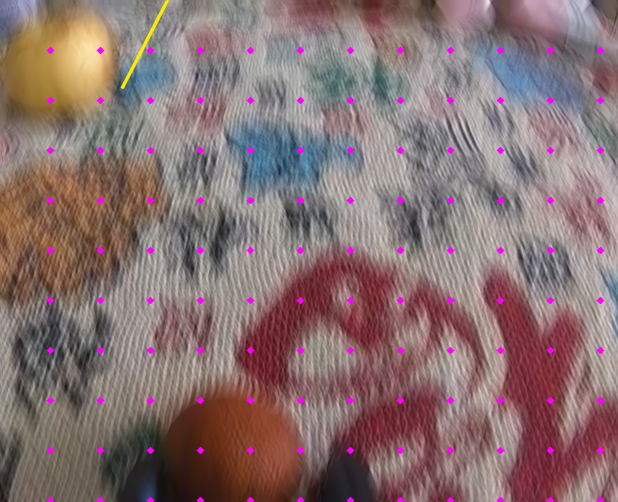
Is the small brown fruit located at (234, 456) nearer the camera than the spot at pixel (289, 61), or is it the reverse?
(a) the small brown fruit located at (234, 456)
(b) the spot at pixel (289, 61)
a

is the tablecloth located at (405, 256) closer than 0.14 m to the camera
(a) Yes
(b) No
b

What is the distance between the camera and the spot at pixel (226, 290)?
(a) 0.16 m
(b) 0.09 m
a

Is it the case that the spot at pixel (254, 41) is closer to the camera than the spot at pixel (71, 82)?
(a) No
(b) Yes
a

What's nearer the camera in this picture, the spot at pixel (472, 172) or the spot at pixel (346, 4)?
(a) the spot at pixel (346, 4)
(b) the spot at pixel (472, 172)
b

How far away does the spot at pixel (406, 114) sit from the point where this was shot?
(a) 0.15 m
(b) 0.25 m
b

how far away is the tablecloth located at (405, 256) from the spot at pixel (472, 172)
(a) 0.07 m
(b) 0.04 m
a

